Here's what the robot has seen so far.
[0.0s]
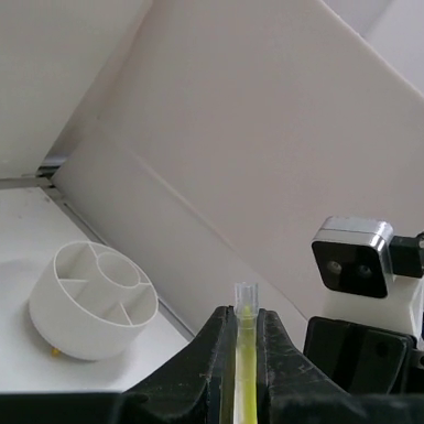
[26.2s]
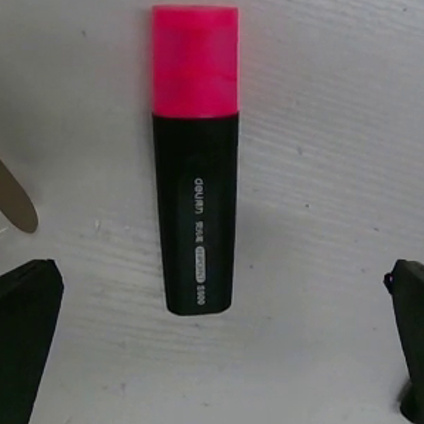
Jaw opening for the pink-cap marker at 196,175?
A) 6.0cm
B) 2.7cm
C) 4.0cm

B

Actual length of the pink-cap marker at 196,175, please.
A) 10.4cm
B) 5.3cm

A

